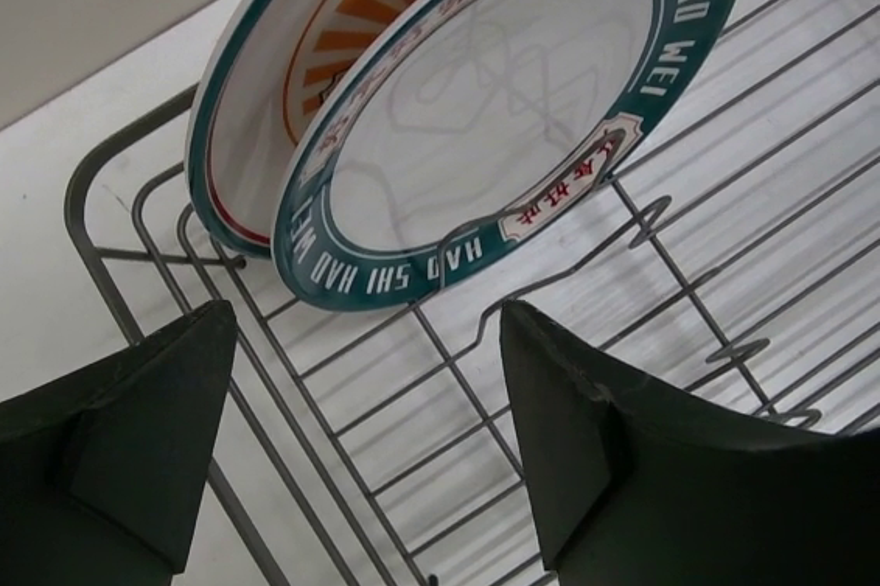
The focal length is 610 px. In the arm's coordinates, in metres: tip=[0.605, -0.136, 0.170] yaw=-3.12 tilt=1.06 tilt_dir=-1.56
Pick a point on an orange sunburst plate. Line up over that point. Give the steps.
Orange sunburst plate: pixel (328, 38)
Going straight down, the gripper lands at: (373, 333)
Gap right in the picture ≈ -0.008 m
Gap up in the picture ≈ 0.066 m
Picture right, in the arm's axes = (cos(yaw), sin(yaw)) = (cos(-3.12), sin(-3.12)) = (-1.000, -0.022)
Picture up, in the arm's axes = (-sin(yaw), cos(yaw)) = (0.022, -1.000)
Move = gap right × picture right + gap up × picture up = -0.008 × (-1.000, -0.022) + 0.066 × (0.022, -1.000) = (0.009, -0.066) m
New position = tip + move = (0.605, -0.136) + (0.009, -0.066) = (0.614, -0.202) m
Distance to move = √(0.009² + (-0.066)²) = 0.067 m
Lined up to begin with (within 0.02 m)? 0.067 ≥ 0.02, so no
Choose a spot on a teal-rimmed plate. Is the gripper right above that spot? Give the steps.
Teal-rimmed plate: pixel (507, 100)
Going straight down, the gripper lands at: (373, 333)
Gap right in the picture ≈ 0.049 m
Gap up in the picture ≈ 0.077 m
Picture right, in the arm's axes = (cos(yaw), sin(yaw)) = (cos(-3.12), sin(-3.12)) = (-1.000, -0.022)
Picture up, in the arm's axes = (-sin(yaw), cos(yaw)) = (0.022, -1.000)
Move = gap right × picture right + gap up × picture up = 0.049 × (-1.000, -0.022) + 0.077 × (0.022, -1.000) = (-0.047, -0.078) m
New position = tip + move = (0.605, -0.136) + (-0.047, -0.078) = (0.558, -0.214) m
Distance to move = √((-0.047)² + (-0.078)²) = 0.091 m
Lined up (within 0.02 m)? 0.091 ≥ 0.02, so no
